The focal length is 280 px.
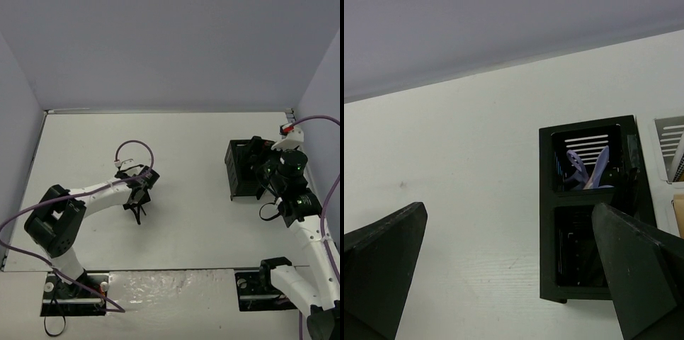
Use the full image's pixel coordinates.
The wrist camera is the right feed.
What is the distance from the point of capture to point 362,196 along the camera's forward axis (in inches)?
21.71

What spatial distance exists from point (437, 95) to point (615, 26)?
0.39 m

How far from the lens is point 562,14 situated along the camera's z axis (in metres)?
0.52

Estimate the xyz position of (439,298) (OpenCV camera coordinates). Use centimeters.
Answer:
(-11.2, 19.2, 41.2)

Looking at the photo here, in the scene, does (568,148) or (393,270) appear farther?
(568,148)

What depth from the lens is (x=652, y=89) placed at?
1.511ft

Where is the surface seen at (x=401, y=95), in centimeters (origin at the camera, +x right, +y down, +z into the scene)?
(-27.0, -17.8, 66.1)

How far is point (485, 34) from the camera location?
0.56 meters

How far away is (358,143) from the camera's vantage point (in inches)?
24.84

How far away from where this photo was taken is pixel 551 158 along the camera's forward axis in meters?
0.31

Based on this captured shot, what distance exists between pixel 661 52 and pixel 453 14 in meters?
0.39

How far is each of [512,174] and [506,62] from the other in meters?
0.28

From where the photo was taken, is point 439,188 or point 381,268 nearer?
point 381,268

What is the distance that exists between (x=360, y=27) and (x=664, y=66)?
589mm

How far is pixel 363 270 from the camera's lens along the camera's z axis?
0.09 metres

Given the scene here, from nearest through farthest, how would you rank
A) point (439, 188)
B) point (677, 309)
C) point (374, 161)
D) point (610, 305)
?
point (677, 309)
point (610, 305)
point (439, 188)
point (374, 161)

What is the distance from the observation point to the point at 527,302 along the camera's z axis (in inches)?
14.72
